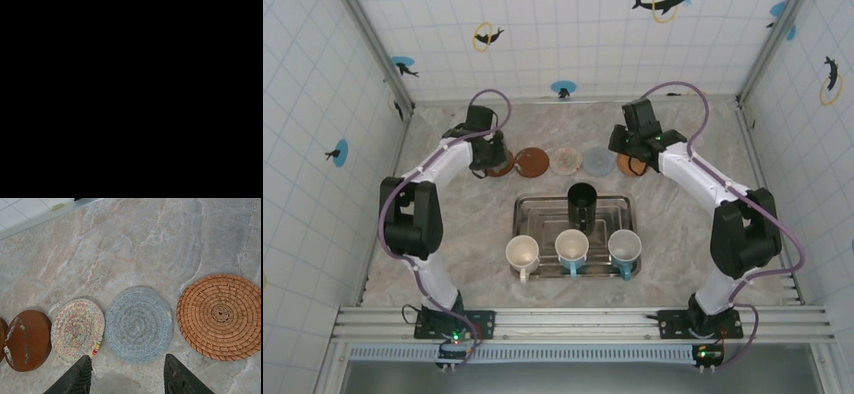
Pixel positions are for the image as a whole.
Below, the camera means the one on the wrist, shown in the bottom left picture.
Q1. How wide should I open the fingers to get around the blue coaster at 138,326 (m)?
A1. Approx. 0.099 m

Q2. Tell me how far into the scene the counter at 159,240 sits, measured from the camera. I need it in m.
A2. Approx. 0.290 m

